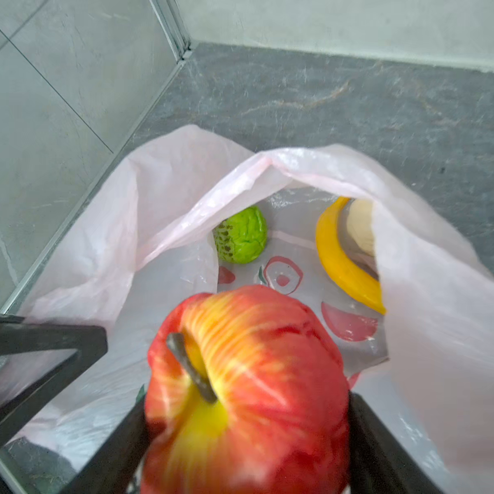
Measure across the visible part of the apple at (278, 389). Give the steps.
Real span ≈ 5.6 cm
Endpoints: (148, 389), (349, 389)
Span in the image = 349 - 148 = 201 px
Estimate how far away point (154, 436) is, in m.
0.074
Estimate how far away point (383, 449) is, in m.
0.067
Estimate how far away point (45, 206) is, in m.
0.517
